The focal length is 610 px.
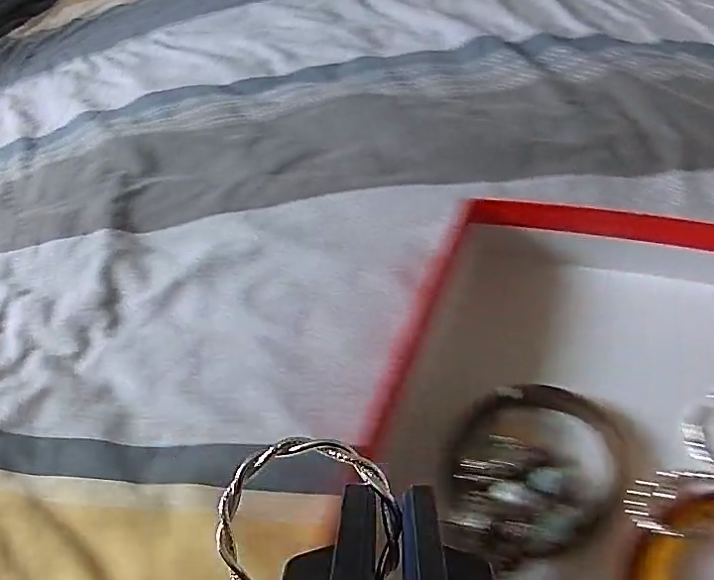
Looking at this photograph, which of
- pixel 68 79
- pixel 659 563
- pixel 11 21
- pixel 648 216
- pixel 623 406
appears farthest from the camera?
pixel 11 21

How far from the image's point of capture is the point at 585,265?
0.991 ft

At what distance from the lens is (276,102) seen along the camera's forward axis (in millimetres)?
547

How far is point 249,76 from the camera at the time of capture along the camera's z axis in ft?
2.03

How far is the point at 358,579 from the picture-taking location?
0.08m

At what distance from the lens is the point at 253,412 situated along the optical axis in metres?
0.29

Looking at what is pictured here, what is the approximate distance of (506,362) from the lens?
0.28 metres

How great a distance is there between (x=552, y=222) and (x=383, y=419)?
136mm

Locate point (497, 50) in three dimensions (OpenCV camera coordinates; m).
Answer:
(0.130, -0.231, 0.541)

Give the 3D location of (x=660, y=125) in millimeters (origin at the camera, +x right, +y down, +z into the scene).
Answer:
(215, -122, 390)

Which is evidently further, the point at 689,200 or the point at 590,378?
the point at 689,200

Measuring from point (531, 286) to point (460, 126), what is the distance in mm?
180

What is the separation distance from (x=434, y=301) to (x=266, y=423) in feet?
0.32

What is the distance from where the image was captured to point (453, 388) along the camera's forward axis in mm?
271

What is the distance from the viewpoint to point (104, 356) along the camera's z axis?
1.131 feet

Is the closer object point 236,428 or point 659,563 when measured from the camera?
point 659,563

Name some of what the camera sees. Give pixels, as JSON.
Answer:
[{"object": "twisted silver bangle", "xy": [275, 514]}]

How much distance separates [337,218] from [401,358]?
15.6 centimetres
